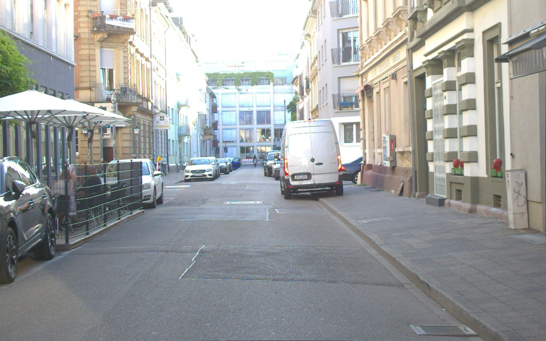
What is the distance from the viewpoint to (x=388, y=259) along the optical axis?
15.6m

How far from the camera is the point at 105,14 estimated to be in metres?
54.5

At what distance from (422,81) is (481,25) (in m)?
7.40

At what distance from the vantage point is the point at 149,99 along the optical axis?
62150 mm

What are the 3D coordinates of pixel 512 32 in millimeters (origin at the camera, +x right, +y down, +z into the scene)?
(4290, -2386, 17361)

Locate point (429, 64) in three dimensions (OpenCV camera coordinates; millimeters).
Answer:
(4258, -2729, 26184)

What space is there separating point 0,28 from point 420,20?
1097 centimetres

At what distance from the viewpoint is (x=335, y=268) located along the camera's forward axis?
45.5 feet

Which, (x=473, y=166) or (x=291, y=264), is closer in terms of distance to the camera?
(x=291, y=264)

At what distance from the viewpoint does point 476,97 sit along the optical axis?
1975 cm

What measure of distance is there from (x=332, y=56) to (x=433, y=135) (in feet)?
125

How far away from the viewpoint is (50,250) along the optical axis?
1437 centimetres

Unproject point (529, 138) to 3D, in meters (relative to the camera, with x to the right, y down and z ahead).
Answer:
(4.28, -0.48, 16.14)

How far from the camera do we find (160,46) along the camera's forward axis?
6918 centimetres

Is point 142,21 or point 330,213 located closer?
point 330,213

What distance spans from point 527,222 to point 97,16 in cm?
4174

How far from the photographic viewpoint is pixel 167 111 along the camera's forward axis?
73515 millimetres

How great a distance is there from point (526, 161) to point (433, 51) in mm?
9570

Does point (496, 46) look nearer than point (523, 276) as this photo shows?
No

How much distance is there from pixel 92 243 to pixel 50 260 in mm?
2813

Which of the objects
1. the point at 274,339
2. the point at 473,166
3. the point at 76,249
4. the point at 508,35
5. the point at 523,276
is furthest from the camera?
the point at 473,166

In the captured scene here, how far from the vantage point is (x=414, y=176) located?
2922 cm

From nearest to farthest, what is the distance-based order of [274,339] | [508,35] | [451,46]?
[274,339] → [508,35] → [451,46]
